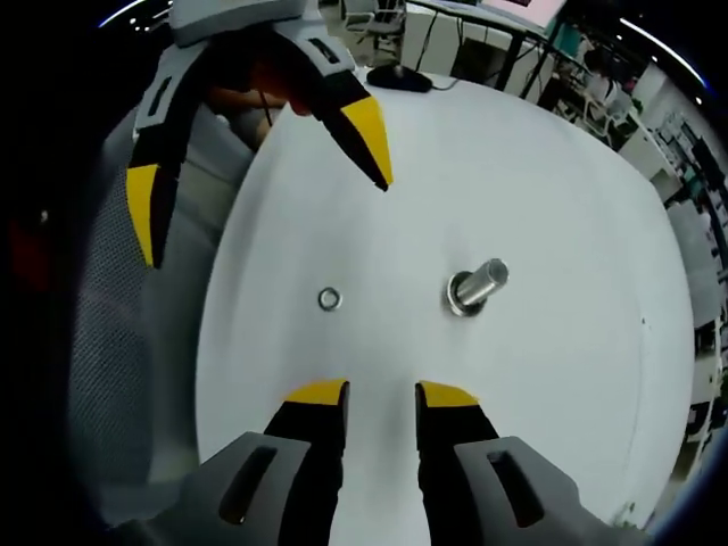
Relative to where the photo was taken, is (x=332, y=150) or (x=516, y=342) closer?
(x=516, y=342)

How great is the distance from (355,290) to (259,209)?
130 millimetres

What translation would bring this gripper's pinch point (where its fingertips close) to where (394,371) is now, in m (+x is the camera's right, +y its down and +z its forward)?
(0.012, 0.009, 0.048)

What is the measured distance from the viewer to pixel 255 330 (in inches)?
7.09

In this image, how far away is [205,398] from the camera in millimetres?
157

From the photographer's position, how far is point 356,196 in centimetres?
22.5

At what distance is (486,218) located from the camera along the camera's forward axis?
222 mm

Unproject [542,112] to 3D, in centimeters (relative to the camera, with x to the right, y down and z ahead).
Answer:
(36.9, -36.4, 33.4)

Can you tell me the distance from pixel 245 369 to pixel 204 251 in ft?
0.432

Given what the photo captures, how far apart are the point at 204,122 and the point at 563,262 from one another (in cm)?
42.9

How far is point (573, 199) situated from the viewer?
0.809 feet

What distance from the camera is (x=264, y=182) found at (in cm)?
23.1

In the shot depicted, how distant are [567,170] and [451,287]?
327mm

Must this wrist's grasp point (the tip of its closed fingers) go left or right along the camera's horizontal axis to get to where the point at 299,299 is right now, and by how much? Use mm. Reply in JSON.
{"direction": "left", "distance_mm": 64}

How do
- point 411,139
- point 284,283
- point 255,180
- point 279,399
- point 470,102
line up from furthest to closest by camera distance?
point 470,102
point 411,139
point 255,180
point 284,283
point 279,399

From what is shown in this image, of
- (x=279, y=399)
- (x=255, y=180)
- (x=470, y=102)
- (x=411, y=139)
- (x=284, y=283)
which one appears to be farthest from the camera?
(x=470, y=102)

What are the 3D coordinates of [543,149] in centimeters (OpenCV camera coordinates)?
(27.6, -20.9, 27.9)

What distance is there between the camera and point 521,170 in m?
0.254

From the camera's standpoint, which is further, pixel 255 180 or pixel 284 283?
pixel 255 180

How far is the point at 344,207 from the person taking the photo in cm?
22.0

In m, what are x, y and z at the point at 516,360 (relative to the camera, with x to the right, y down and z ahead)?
(0.126, 0.072, 0.176)

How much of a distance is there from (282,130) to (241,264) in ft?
0.646

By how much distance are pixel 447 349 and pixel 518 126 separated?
381 mm

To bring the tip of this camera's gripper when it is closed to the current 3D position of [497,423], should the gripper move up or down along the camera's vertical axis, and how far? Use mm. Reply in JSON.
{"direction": "down", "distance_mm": 61}

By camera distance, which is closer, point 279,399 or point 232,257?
point 279,399

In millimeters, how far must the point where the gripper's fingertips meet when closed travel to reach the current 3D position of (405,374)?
53

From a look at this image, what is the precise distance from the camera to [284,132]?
0.859ft
